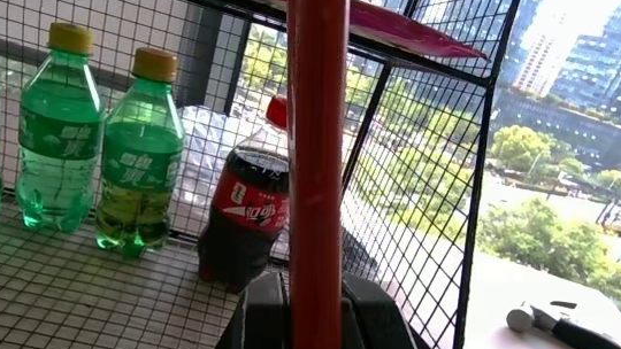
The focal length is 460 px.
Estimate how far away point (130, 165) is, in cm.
31.6
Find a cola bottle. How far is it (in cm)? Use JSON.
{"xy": [248, 210], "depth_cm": 31.9}
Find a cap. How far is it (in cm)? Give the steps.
Pixel: (154, 64)
Edges: (135, 61), (176, 68)
Size in the image = √((176 - 135)² + (68 - 61)²) = 42 px
Physical size ≈ 2.7 cm
Distance from the camera = focal length · physical size / size in the image = 460 · 2.7 / 42 = 29.6 cm
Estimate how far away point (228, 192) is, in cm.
32.1
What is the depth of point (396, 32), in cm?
17.4
